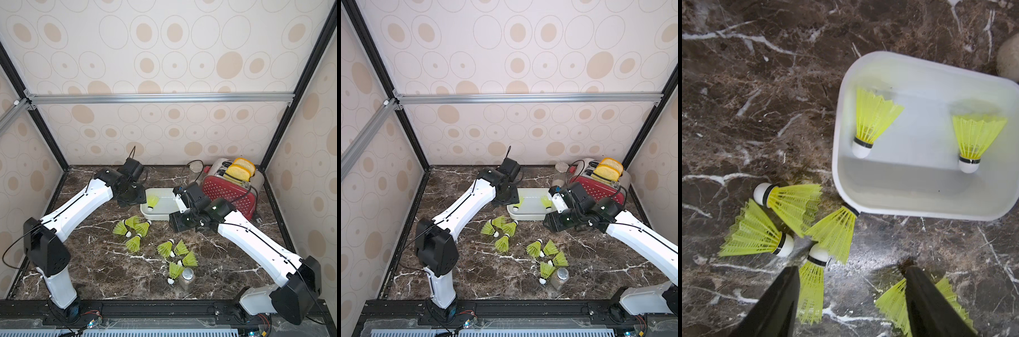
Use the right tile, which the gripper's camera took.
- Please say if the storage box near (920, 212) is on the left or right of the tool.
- Right.
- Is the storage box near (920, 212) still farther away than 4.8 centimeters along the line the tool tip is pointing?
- Yes.
